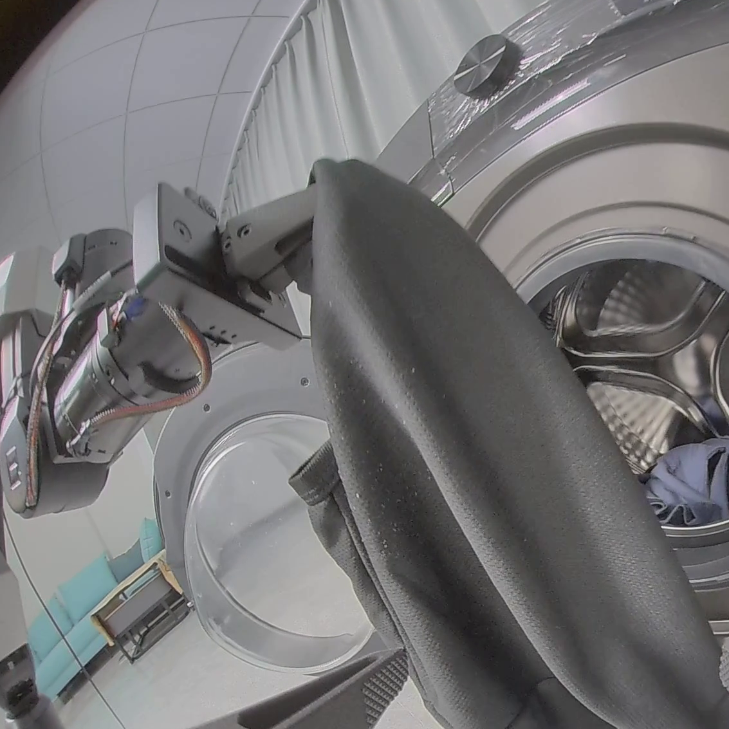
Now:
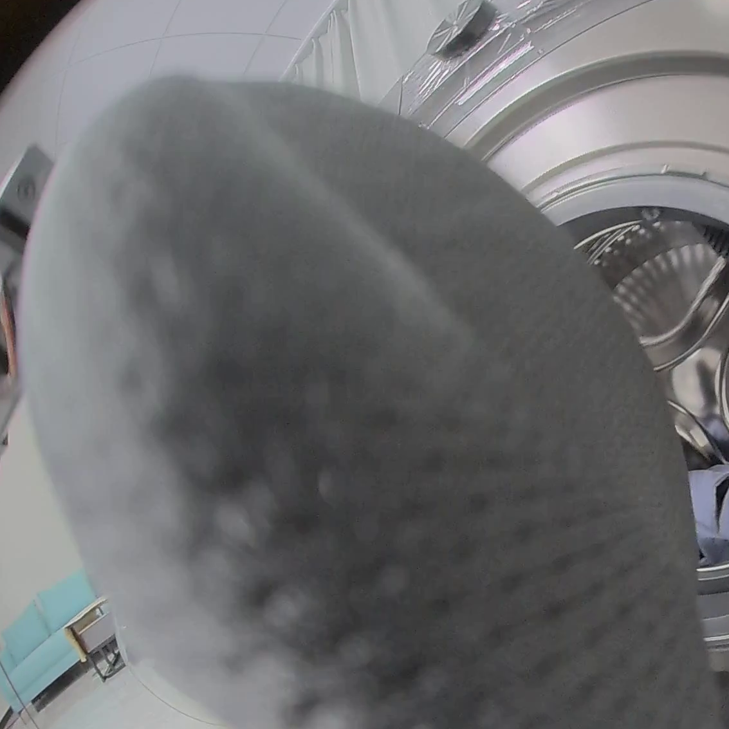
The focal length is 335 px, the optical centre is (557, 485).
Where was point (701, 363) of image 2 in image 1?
[699, 348]
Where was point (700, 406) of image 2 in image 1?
[696, 386]
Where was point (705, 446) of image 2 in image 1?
[700, 421]
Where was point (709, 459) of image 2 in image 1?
[704, 433]
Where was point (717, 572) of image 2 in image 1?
[706, 530]
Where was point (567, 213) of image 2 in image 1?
[588, 256]
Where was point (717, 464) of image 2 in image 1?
[710, 438]
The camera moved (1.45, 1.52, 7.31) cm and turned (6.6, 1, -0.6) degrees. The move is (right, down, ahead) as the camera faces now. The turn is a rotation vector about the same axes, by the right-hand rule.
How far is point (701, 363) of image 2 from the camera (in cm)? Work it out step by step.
In image 1: (699, 348)
Lens distortion: too large to triangulate
Depth ≈ 40.8 cm
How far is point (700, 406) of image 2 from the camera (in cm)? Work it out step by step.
In image 1: (696, 386)
Lens distortion: too large to triangulate
Depth ≈ 43.3 cm
